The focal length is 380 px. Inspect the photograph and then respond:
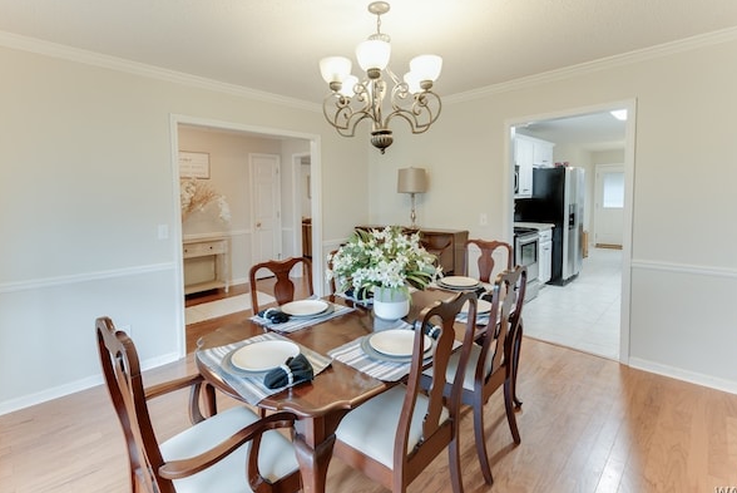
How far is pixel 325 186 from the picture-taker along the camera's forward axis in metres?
4.34

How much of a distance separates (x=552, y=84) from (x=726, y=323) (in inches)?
86.5

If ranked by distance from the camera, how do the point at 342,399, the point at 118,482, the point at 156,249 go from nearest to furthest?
the point at 342,399 → the point at 118,482 → the point at 156,249

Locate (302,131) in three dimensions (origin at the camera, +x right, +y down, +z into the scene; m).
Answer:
(-0.70, -1.24, 4.11)

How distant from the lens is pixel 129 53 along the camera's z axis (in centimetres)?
272

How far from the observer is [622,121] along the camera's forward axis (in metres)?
5.14

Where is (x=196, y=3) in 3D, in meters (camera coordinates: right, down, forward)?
(-0.91, -1.29, 2.03)

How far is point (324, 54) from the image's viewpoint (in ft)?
9.00

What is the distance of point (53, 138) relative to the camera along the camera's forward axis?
2.61m

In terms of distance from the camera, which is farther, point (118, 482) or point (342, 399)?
point (118, 482)

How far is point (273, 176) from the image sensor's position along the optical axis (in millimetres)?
6428

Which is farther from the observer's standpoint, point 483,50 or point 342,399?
point 483,50

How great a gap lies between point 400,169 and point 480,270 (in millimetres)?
1686

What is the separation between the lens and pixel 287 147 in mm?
6363

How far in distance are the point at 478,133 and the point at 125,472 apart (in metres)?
3.74

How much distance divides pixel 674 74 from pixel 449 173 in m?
1.97

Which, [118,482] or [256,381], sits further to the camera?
[118,482]

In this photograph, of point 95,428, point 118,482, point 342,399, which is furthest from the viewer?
point 95,428

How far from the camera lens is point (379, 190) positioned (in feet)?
15.7

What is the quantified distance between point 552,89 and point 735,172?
1.43 meters

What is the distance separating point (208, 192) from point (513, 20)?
15.1ft

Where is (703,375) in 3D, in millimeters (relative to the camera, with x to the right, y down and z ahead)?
(2371, 912, 2712)

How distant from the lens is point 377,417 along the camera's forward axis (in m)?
1.57
